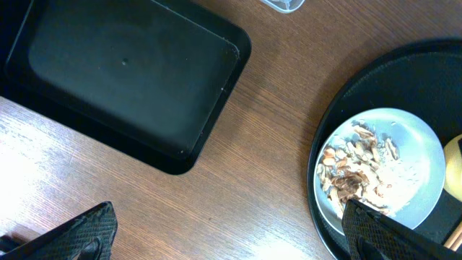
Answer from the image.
<question>How far away from the fingertips is the black tray at column 409, row 81? Give it in millimetres. No need to be exact. Format: JSON</question>
<answer>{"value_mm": 355}</answer>
<question>What's the sideways correction so the jaws line up with the pale grey round plate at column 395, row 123? Give it in millimetres. No need to be exact. Format: JSON Count left as positive.</question>
<answer>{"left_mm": -227}</answer>
<question>what's the forward distance to the pale grey round plate from the fingertips along the approach axis
Give it in millimetres. No need to be exact. Format: JSON</question>
<answer>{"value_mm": 224}</answer>
